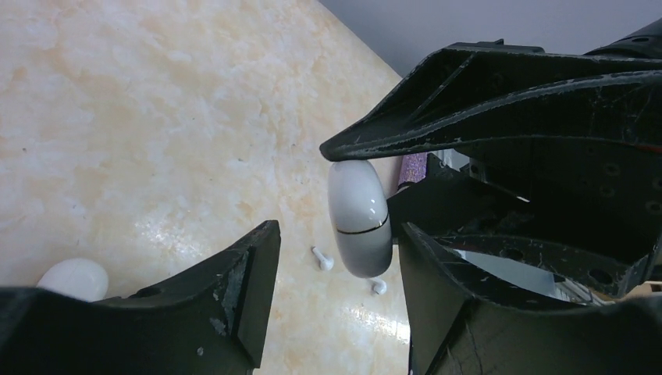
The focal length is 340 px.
In this image, the depth of point 434,45 is roughly seventy centimetres.
Compared with point 35,323, point 572,165 is farther from the lens by ten centimetres.
Comparing point 20,146 and point 578,273, the smaller distance from the camera belongs to point 578,273.
distance from point 572,165 to point 69,121 is roughly thirty-six centimetres
Along the camera's viewing axis, point 69,121 is twenty-eight centimetres out.
Measured from the camera, point 453,89 is fifteen centimetres away.
